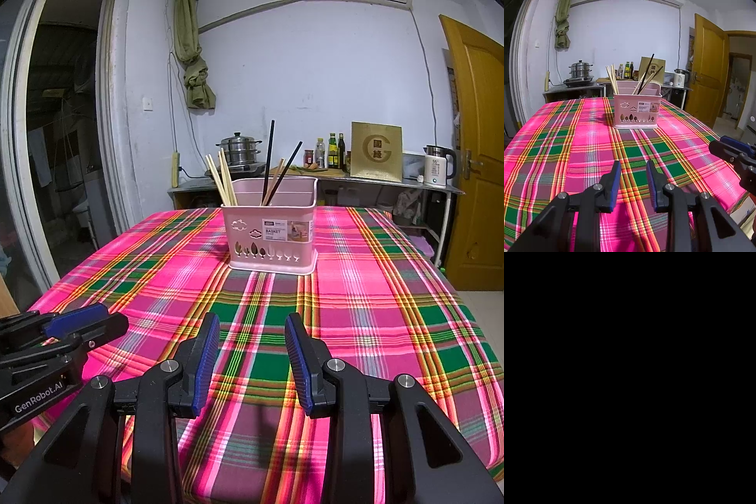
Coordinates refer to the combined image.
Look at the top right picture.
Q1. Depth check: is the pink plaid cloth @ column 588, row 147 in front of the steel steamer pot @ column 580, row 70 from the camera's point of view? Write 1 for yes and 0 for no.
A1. 1

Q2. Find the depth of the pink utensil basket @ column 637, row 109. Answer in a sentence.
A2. The pink utensil basket @ column 637, row 109 has a depth from the camera of 36 cm.

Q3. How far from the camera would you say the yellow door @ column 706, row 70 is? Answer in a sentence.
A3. Seen from the camera, the yellow door @ column 706, row 70 lies at a depth of 134 cm.

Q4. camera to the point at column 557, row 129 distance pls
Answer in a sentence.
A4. Relative to the camera, the point at column 557, row 129 sits at a depth of 35 cm.

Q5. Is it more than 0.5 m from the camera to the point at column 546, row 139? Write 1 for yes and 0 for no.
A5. 0

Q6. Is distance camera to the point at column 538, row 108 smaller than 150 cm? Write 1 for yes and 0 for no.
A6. 1

